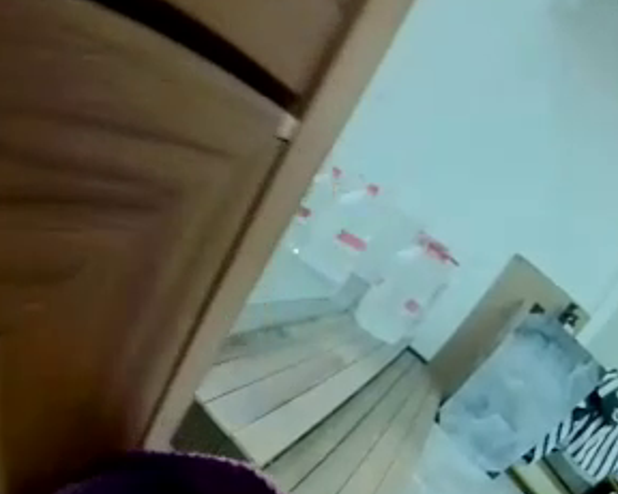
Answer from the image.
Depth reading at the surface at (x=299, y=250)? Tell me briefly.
I'd say 1.92 m.

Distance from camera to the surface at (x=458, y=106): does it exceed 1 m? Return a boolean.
True

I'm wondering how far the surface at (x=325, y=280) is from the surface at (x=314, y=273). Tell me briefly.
approx 0.06 m

